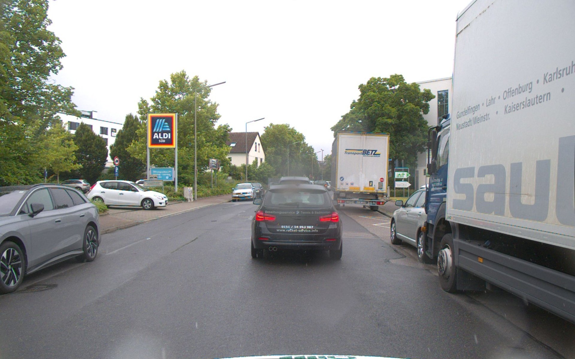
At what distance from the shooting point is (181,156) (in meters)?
43.1

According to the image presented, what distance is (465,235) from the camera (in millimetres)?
6449

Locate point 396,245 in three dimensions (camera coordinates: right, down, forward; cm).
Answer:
(263, 165, 1213)

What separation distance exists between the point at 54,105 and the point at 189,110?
92.4 ft

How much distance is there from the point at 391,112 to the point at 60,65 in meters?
38.3

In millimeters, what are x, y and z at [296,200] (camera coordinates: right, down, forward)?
(88, 434, 9276)

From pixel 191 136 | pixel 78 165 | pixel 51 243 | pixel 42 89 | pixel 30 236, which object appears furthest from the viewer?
pixel 78 165

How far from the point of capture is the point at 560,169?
3966 mm

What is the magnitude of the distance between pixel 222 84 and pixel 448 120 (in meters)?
31.7

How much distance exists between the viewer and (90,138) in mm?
74905

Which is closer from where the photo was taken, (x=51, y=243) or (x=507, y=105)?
(x=507, y=105)

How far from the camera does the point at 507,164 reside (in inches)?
195

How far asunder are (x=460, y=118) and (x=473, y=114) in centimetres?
46

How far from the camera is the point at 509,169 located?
16.1ft

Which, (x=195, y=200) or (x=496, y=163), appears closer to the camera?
(x=496, y=163)

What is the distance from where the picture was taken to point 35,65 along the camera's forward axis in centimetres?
1825

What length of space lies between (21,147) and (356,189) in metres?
14.5

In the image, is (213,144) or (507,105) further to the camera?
(213,144)

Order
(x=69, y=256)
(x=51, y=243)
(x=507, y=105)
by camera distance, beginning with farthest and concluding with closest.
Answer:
(x=69, y=256)
(x=51, y=243)
(x=507, y=105)

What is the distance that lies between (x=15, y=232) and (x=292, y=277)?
414cm

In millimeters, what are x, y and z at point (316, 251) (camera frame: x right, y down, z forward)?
(468, 1367, 9270)

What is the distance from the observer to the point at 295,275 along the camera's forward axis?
7784mm

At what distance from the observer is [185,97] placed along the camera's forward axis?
45.5 m
